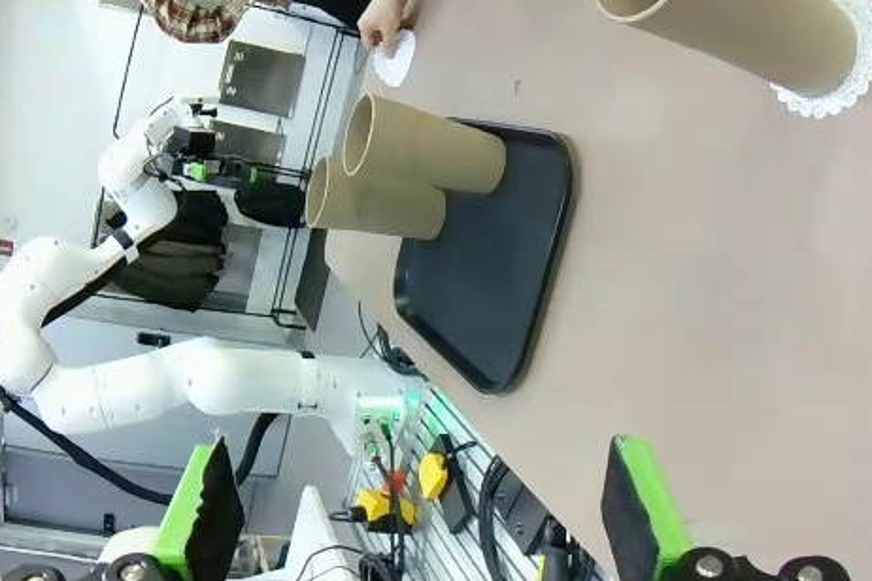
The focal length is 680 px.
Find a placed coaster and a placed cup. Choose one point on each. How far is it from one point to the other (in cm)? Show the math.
Placed coaster: pixel (393, 68), depth: about 110.0 cm
Placed cup: pixel (393, 140), depth: about 65.4 cm
Gap across the image: about 21.2 cm
Depth gap = 110.0 - 65.4 = 44.6 cm
Straight-line distance = sqrt(gap across the image^2 + depth gap^2) = sqrt(21.2^2 + 44.6^2) = 49.4 cm
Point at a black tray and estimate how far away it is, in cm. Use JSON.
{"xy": [469, 285], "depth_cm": 75.2}
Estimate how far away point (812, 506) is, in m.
0.33
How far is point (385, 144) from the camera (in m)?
0.65
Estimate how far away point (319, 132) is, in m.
4.50
